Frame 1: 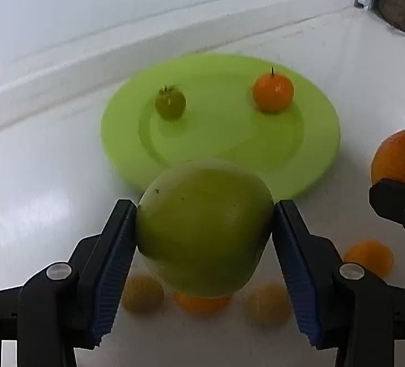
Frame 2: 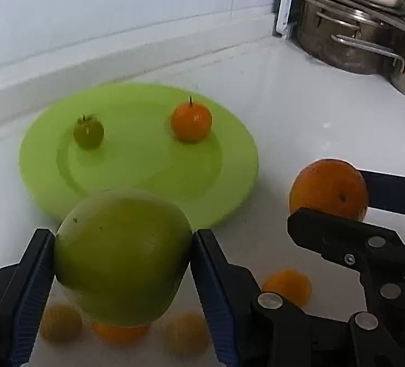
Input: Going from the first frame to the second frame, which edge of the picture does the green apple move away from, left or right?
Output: right
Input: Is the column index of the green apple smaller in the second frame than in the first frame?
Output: yes
